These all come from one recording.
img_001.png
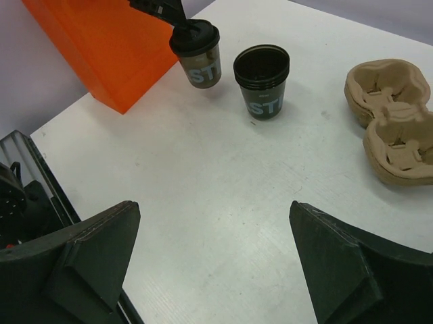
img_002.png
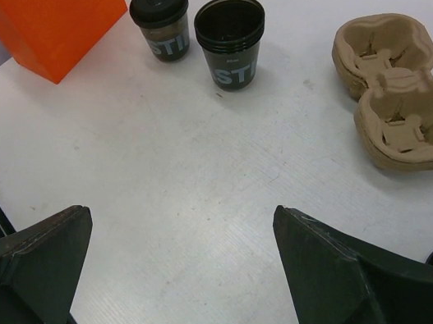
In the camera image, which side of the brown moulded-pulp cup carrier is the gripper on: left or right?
Left

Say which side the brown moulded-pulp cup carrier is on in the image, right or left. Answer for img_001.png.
Right

